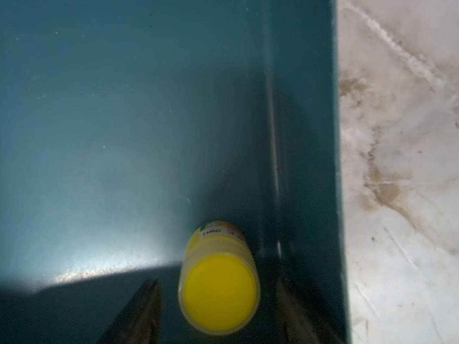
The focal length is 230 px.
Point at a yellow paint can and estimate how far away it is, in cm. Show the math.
Location: (218, 285)
Opposite edges: (179, 278), (258, 278)
Apparent span = 258 - 179 = 79 px
Actual span ~ 3.2 cm
Depth = focal length * actual span / apparent span = 230 * 3.2 / 79 = 9.3 cm
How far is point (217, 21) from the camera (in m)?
0.119
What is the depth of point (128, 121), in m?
0.123
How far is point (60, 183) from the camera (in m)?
0.125
